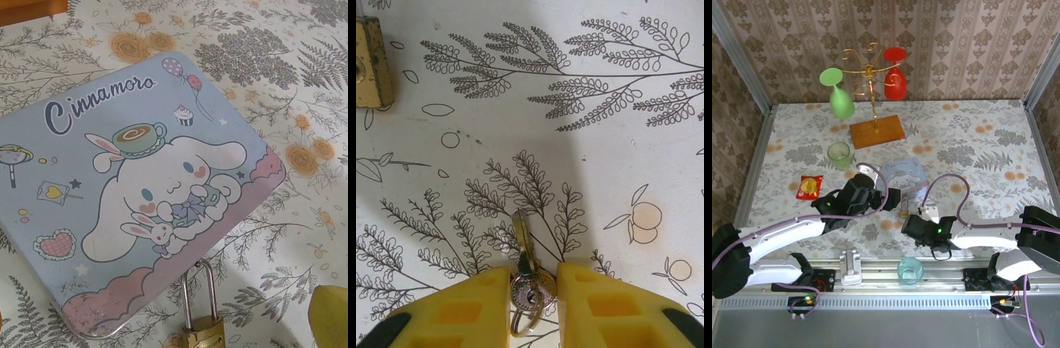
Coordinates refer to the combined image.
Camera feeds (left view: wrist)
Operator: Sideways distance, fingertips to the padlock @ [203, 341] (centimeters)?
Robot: right: 3.6 centimeters
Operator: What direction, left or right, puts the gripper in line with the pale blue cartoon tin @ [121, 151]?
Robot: left
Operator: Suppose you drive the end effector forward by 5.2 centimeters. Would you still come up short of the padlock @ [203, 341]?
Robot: yes
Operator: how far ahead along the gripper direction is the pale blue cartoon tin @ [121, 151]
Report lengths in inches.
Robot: roughly 4.2 inches
